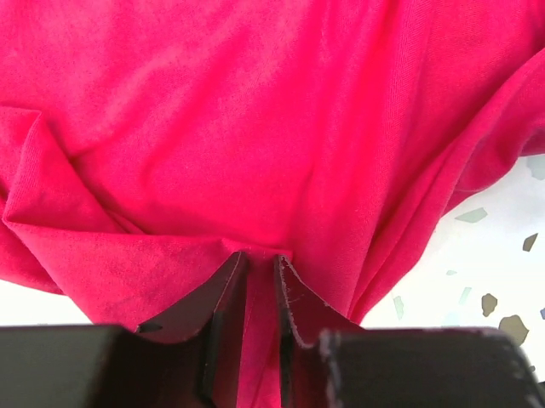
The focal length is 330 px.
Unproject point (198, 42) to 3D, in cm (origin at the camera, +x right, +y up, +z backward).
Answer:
(-3.3, 6.9, -13.9)

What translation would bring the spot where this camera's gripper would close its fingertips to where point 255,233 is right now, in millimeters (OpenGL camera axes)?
(-2, 12, -4)

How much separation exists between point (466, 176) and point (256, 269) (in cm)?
9.8

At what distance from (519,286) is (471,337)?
0.557ft

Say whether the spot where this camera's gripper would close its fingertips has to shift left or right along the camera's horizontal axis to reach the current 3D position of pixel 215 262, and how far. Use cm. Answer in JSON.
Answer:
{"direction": "left", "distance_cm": 1.9}

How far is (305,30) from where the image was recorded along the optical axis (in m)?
0.139

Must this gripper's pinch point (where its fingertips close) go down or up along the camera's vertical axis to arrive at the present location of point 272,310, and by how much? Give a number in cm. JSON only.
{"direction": "down", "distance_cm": 2.3}

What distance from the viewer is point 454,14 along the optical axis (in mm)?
126

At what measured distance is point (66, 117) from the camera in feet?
0.462

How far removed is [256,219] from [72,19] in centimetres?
11.5

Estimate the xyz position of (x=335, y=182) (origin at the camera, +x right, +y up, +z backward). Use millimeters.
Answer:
(24, 10, -135)

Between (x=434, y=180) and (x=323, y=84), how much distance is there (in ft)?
0.202

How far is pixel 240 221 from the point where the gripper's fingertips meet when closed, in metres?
0.020

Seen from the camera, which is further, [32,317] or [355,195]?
[32,317]

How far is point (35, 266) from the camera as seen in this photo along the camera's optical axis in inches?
5.21

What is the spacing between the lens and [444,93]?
0.446 feet

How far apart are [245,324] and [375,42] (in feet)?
0.428

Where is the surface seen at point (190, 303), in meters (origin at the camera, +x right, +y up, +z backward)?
(-0.024, -0.026, -0.090)

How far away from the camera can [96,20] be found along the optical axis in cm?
13.7

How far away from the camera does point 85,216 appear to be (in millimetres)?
134

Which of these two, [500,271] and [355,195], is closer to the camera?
[355,195]

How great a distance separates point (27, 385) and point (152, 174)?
0.122 m

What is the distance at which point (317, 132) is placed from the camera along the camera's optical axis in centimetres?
14.5

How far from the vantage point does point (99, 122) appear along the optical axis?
0.141 m

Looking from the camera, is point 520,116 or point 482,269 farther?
point 482,269
